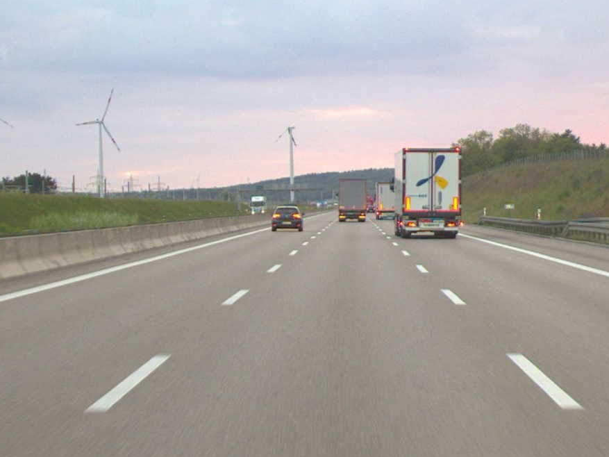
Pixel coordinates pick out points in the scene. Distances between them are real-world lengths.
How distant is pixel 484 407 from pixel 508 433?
6.22 ft

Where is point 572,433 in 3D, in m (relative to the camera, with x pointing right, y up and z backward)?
(1.72, -1.31, -15.28)

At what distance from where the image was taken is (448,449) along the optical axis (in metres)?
14.3

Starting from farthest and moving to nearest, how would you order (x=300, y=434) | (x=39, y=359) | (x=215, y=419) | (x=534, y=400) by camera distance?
1. (x=39, y=359)
2. (x=534, y=400)
3. (x=215, y=419)
4. (x=300, y=434)

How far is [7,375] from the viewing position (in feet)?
65.4

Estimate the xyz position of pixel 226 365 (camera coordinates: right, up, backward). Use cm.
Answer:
(-69, -121, -2123)

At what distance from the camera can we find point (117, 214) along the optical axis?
70.2 metres

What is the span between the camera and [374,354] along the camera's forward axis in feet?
75.9

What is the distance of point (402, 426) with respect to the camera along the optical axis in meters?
15.7

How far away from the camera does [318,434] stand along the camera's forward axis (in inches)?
593

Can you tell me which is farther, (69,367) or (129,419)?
(69,367)

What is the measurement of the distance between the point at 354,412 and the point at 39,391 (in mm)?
2821

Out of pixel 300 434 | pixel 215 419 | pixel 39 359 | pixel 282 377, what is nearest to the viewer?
pixel 300 434

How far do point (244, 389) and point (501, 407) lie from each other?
7.88ft

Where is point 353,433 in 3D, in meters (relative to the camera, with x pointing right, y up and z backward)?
(0.31, -1.29, -15.03)

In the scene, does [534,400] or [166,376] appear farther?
[166,376]

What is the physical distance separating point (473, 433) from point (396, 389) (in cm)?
351

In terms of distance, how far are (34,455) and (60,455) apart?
175 millimetres

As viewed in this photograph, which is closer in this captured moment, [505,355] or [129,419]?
[129,419]

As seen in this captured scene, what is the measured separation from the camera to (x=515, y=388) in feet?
62.1

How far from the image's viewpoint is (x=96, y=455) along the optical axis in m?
13.9

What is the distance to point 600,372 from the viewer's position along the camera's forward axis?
20.5 meters

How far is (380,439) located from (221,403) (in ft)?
9.51
